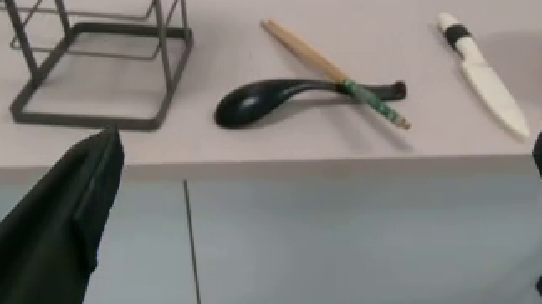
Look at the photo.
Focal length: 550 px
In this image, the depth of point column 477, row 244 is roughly 49.8 centimetres.
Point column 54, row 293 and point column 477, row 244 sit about 47.0 centimetres from each other.
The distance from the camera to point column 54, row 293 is 9.1 centimetres.
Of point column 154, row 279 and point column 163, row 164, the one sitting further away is point column 154, row 279.
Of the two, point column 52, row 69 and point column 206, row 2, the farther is point column 206, row 2.
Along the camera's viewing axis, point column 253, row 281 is 51.0 centimetres out.
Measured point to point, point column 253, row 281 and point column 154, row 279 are 9.0 centimetres apart.
